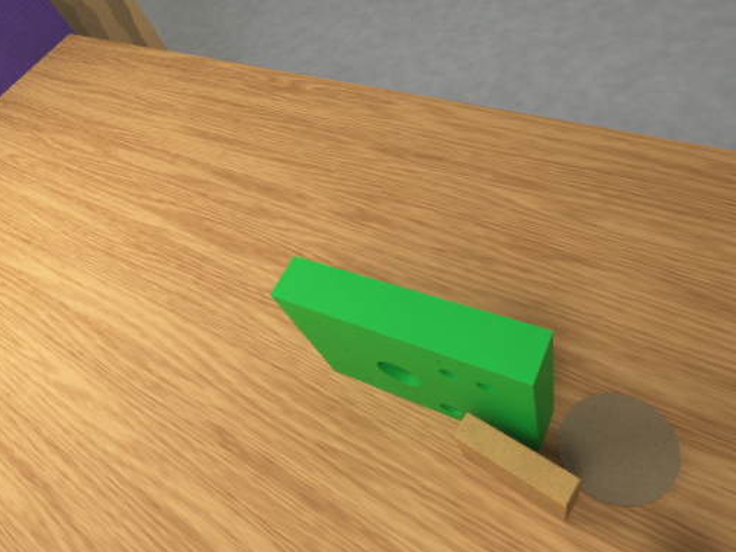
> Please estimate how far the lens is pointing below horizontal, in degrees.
Around 53 degrees.
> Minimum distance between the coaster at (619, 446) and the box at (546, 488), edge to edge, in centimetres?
Around 0.8 centimeters.
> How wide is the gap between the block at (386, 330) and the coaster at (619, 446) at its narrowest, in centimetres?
Around 0.9 centimeters.
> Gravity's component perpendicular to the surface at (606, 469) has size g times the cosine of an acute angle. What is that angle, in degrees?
Around 0 degrees.
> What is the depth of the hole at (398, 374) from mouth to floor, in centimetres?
Around 0.9 centimeters.
